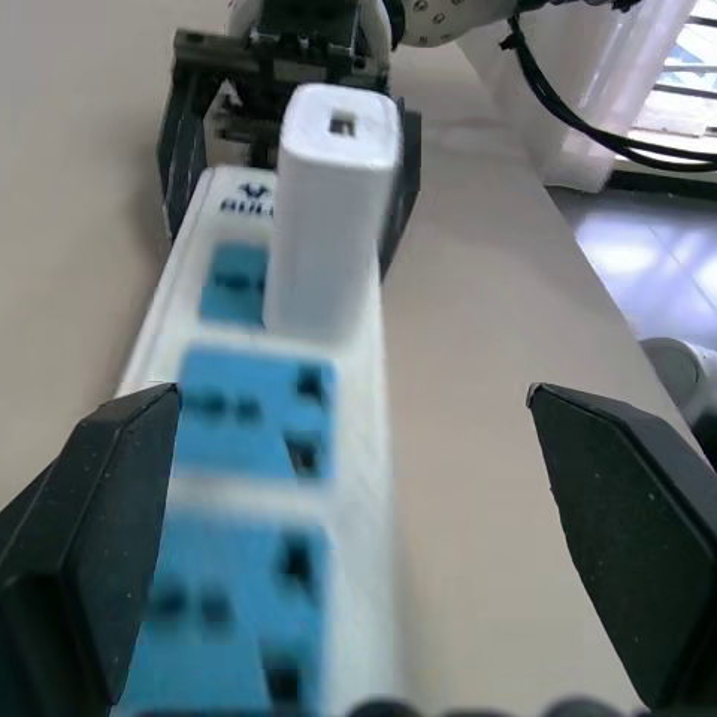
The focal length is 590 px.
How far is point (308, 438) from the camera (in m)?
0.12
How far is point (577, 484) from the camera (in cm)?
8.7
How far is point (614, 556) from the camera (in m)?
0.08
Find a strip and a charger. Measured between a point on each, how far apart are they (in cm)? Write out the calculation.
Strip: pixel (269, 433), depth ≈ 12.0 cm
Charger: pixel (335, 209), depth ≈ 11.2 cm
Offset in the image plane ≈ 4.5 cm
Depth offset = 12.0 - 11.2 = 0.8 cm
Straight-line distance = √(offset in the image plane² + depth offset²) = √(4.5² + 0.8²) = 4.6 cm
